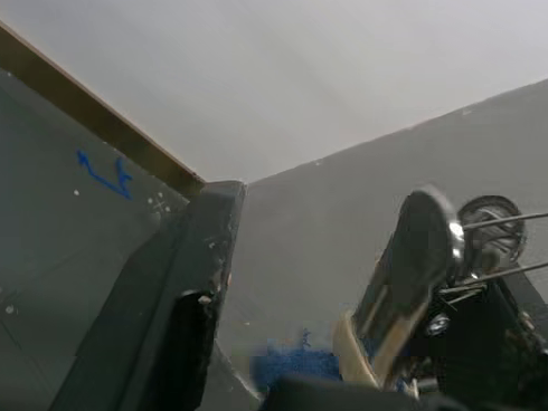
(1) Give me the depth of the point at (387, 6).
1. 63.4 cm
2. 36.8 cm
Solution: 1.
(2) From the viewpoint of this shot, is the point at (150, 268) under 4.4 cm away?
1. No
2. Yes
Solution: 1.
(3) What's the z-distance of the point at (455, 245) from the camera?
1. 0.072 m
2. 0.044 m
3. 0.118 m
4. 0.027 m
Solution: 1.
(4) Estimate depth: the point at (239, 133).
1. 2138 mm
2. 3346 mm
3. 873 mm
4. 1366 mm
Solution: 3.
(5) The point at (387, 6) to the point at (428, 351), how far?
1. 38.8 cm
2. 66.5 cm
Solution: 2.
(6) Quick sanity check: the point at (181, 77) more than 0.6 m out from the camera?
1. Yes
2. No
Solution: 1.
